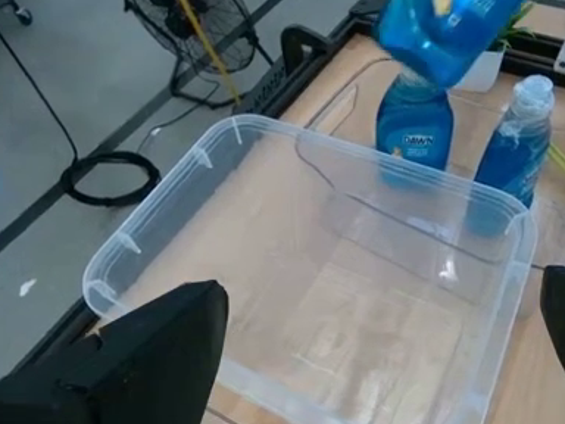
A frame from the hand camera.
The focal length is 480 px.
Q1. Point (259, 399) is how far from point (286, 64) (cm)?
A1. 56.0 centimetres.

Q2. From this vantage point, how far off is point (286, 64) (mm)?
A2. 715 millimetres.

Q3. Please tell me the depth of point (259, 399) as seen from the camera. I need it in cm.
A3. 25.7 centimetres.

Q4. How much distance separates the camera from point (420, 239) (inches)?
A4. 15.3 inches.

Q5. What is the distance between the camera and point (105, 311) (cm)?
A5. 30.4 centimetres.

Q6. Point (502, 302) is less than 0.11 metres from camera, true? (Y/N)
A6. N.

